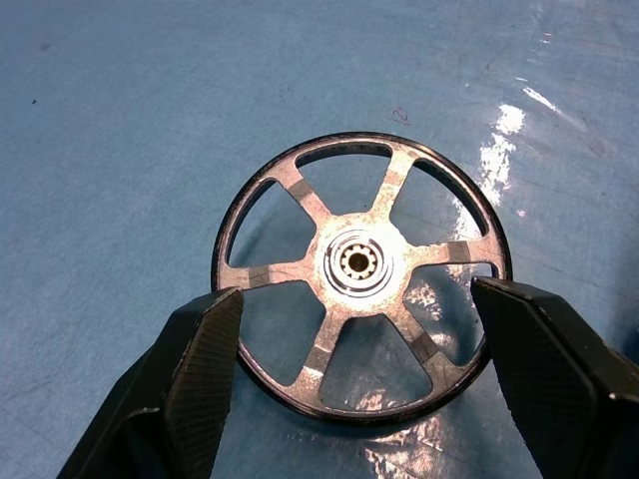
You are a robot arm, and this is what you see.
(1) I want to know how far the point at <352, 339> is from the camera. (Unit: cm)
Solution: Roughly 13.7 centimeters.
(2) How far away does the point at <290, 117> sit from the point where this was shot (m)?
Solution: Roughly 0.195 meters.
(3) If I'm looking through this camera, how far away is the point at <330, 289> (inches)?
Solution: Roughly 4.3 inches.
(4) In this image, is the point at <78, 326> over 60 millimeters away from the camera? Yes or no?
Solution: Yes.
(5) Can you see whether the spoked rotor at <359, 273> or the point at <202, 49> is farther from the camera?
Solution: The point at <202, 49>.
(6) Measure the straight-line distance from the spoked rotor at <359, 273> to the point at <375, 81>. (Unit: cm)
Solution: Roughly 12.4 centimeters.
